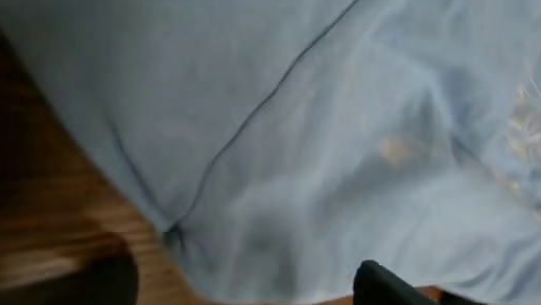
(1) In this picture, how far from the camera is point (346, 300)? [centimeters] Return JSON.
Solution: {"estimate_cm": 17.7}
(2) Measure point (124, 139) to point (22, 234), straight line. [centimeters] Return JSON.
Solution: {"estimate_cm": 3.2}
(3) I want to know how far point (15, 31) is from the camera. [centimeters] Return JSON.
Solution: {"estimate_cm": 6.4}
(4) Please report the distance between the lens and point (22, 234). [centimeters] Return JSON.
Solution: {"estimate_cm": 7.5}
(5) Is point (124, 139) farther from the camera than point (353, 100), or is it the other way around? Return JSON.
Solution: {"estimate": "point (353, 100)"}
